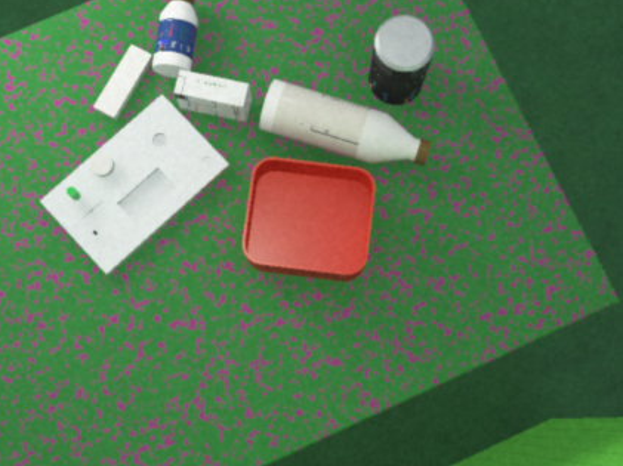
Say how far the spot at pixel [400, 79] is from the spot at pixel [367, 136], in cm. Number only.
7.5
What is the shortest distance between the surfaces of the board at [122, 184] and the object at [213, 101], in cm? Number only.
0.6
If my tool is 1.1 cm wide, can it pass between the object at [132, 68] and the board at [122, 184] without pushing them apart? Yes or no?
yes
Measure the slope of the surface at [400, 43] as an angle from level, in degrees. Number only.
0
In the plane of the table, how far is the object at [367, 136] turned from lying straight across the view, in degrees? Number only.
18
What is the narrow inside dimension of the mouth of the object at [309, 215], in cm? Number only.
11.9
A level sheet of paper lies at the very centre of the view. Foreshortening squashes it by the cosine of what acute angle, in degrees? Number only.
11
